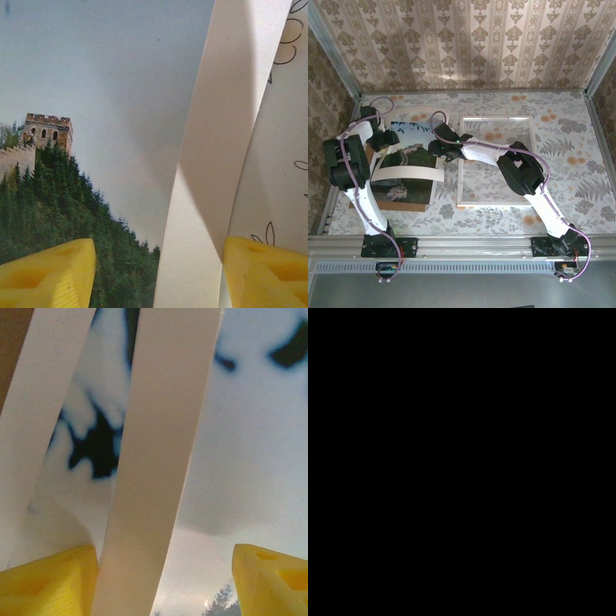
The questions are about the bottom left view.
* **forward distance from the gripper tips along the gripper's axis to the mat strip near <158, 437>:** 1.4 cm
